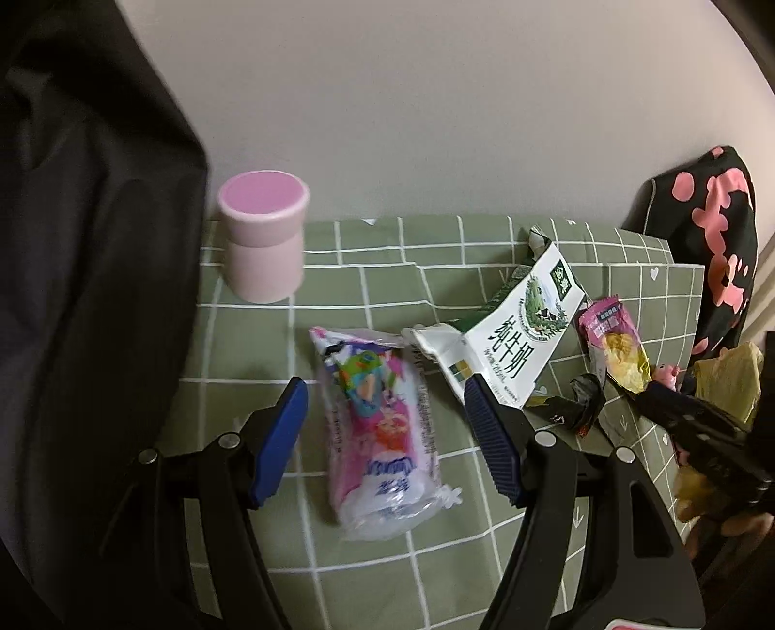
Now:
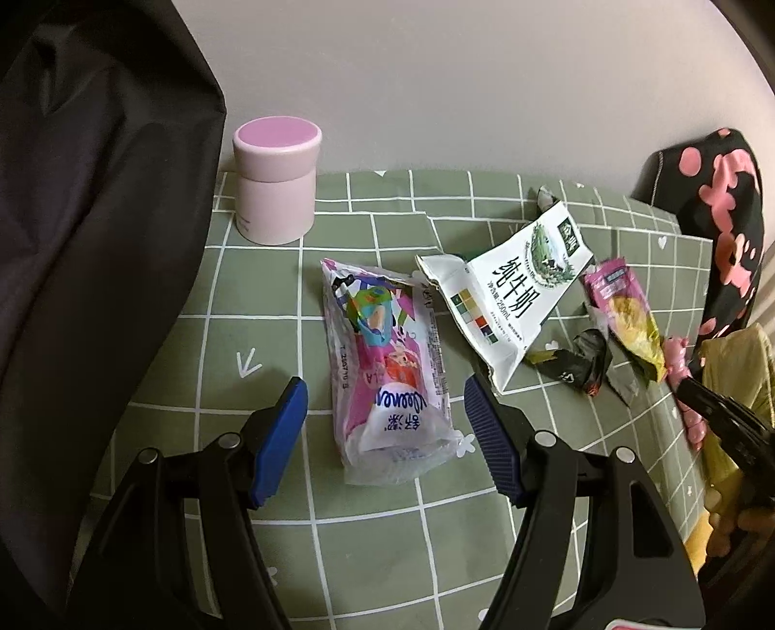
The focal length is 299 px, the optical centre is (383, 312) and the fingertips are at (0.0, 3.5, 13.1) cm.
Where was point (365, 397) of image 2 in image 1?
[358, 464]
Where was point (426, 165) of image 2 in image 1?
[415, 209]
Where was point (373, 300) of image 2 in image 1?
[363, 366]
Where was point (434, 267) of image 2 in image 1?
[431, 341]
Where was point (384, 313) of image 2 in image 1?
[374, 382]
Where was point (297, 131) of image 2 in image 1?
[282, 192]
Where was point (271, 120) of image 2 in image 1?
[256, 177]
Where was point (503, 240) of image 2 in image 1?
[495, 293]
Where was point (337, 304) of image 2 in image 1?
[328, 371]
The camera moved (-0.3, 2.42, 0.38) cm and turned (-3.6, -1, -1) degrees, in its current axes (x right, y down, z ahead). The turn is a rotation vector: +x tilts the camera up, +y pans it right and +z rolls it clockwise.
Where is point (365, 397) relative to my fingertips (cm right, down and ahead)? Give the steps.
In image 1: (358, 464)
Lens distortion: too large to triangulate
Estimated depth ≈ 11.4 cm
Right of the camera ≈ -0.7 cm
Down from the camera ≈ 3.4 cm
From the fingertips = (right, down, depth) − fingertips = (-0.7, 3.4, 11.4) − (0.0, 3.5, 13.1) = (-0.7, -0.1, -1.7) cm
Between the fingers? yes
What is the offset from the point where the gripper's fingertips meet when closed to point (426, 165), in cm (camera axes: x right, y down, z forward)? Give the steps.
In image 1: (415, 209)
Lens distortion: too large to triangulate
Estimated depth ≈ 21.8 cm
Right of the camera ≈ 3.4 cm
Down from the camera ≈ -11.9 cm
From the fingertips = (right, down, depth) − fingertips = (3.4, -11.9, 21.8) − (0.0, 3.5, 13.1) = (3.4, -15.4, 8.7) cm
Between the fingers? no
